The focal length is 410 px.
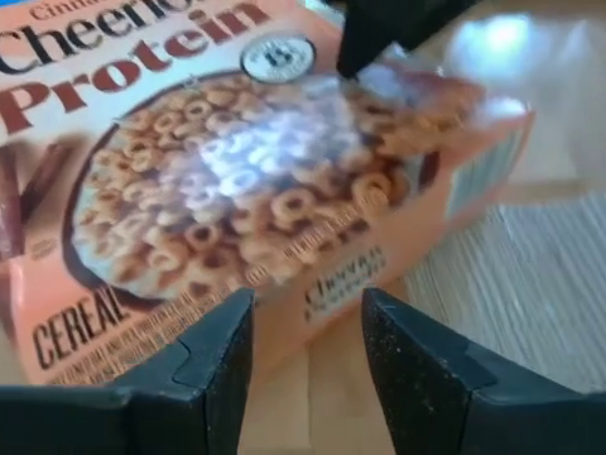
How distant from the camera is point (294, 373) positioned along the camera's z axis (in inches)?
5.69

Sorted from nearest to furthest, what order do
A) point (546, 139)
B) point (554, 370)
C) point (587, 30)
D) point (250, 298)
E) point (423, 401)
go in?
1. point (423, 401)
2. point (250, 298)
3. point (554, 370)
4. point (546, 139)
5. point (587, 30)

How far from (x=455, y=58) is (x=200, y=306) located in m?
0.189

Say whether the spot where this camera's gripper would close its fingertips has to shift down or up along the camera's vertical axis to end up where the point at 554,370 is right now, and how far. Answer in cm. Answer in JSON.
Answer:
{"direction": "down", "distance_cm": 2.8}

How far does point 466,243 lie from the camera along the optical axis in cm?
16.8

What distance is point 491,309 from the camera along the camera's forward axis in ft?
0.507

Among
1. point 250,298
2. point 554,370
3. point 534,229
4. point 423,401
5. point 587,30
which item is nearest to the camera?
point 423,401

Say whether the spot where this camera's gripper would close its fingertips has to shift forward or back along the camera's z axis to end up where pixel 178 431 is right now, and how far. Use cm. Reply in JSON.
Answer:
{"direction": "back", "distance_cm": 6.4}

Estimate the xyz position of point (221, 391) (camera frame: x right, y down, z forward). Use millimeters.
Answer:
(-13, 27, 66)

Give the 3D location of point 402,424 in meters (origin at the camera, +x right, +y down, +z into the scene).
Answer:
(0.020, 0.039, 0.083)

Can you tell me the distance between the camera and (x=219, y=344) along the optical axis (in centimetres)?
7.1

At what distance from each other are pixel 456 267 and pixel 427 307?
0.069 ft

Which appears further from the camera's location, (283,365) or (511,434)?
(283,365)

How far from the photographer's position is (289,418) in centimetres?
13.7

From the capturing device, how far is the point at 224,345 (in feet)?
0.232

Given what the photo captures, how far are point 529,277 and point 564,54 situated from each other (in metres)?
0.133

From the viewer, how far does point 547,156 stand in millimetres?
189

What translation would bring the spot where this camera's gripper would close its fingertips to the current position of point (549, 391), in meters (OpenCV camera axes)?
(0.034, 0.003, -0.050)

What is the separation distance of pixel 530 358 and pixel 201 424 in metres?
0.131

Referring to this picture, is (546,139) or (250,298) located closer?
(250,298)

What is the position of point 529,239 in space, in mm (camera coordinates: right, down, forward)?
(89, 5, 168)

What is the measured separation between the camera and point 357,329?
0.153 meters

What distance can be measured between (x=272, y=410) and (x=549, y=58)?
218mm

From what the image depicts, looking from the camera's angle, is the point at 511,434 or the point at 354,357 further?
the point at 354,357

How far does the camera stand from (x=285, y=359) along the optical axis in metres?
0.147

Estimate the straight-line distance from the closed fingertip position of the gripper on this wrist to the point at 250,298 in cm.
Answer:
1.9
